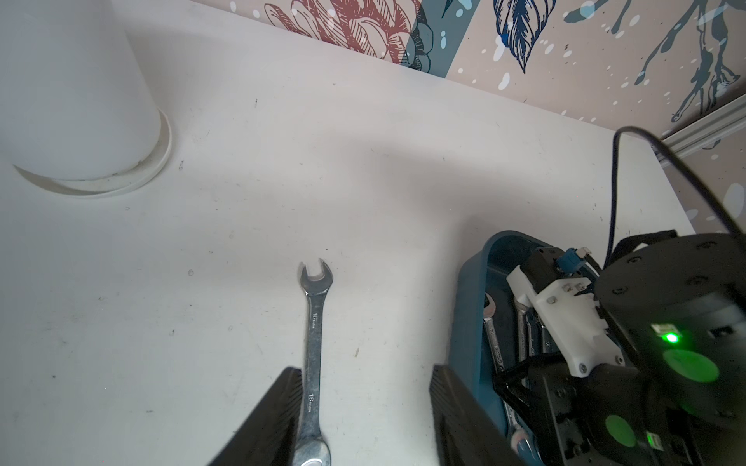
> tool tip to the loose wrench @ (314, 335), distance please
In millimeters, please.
166 millimeters
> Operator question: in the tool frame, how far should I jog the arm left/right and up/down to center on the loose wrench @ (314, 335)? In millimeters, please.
left by 52 millimeters and down by 108 millimeters
